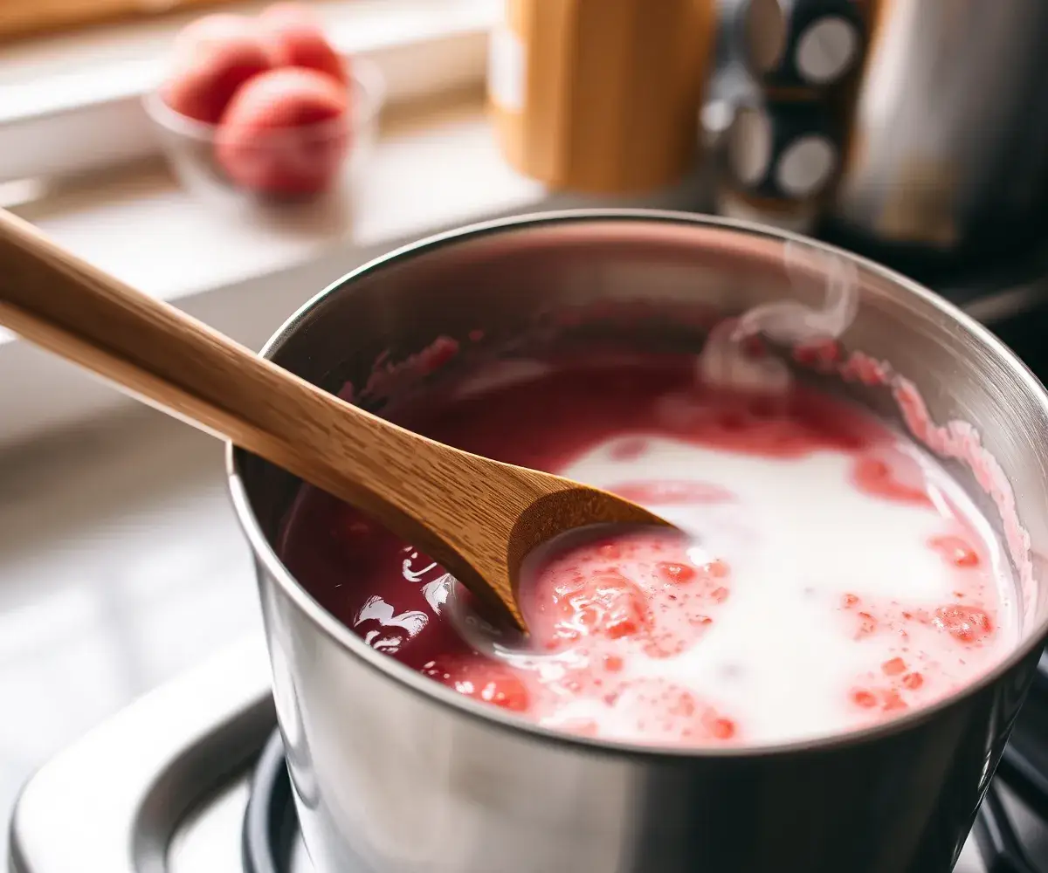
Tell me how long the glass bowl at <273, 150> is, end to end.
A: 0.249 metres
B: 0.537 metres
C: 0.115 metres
C
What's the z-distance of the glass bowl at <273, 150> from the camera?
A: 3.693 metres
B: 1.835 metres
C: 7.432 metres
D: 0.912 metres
D
